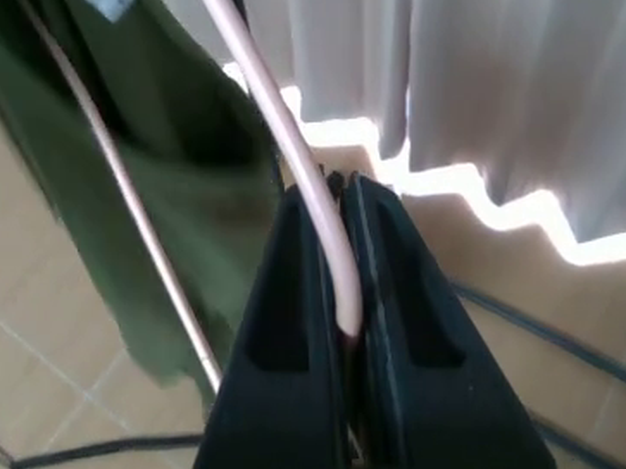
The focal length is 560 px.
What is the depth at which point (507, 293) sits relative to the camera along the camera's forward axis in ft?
3.55

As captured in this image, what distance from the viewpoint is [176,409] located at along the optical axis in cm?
111.7

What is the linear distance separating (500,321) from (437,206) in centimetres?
26.8

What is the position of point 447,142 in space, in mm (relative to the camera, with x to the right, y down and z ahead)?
(261, -180, 1103)

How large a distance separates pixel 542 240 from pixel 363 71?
48.1cm

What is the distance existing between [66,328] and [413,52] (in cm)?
91.9

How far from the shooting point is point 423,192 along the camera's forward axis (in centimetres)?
119.9

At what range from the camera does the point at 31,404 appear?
3.779 feet

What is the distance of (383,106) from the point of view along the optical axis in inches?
43.15

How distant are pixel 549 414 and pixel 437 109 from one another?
56.7 cm

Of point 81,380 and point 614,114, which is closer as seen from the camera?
point 614,114

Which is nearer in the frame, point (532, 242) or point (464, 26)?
point (464, 26)

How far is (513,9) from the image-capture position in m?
0.79

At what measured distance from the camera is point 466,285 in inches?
43.36

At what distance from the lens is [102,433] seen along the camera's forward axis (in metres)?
1.11

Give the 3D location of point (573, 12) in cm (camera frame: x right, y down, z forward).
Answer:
(34.4, -29.3, 74.3)

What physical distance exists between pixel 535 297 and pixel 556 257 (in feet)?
0.30

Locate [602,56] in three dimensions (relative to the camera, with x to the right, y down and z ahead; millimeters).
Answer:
(405, -250, 790)

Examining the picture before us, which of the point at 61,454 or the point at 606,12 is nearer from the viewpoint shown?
the point at 606,12

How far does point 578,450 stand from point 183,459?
2.290ft

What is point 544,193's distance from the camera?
43.63 inches
